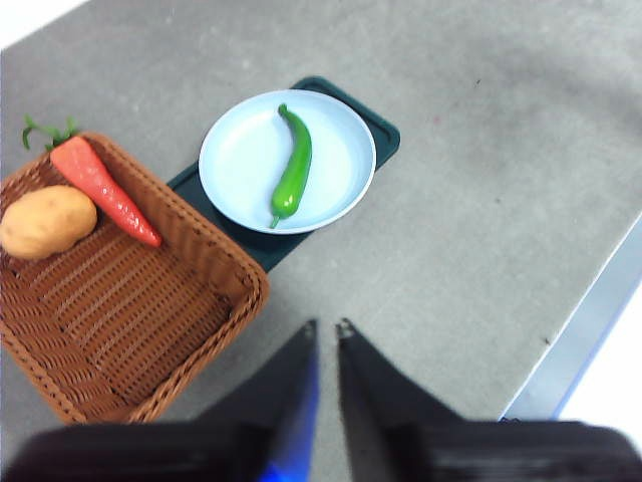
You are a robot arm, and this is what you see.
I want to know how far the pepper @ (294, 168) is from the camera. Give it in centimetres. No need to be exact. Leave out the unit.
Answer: 52
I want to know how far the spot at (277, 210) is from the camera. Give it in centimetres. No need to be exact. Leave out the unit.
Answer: 50
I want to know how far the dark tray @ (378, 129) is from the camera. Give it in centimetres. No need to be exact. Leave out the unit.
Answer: 57
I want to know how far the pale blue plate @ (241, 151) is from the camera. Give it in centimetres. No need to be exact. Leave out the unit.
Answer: 55
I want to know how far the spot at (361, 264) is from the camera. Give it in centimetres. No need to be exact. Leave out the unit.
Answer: 49
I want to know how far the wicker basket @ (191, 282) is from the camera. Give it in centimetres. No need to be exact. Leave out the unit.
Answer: 46
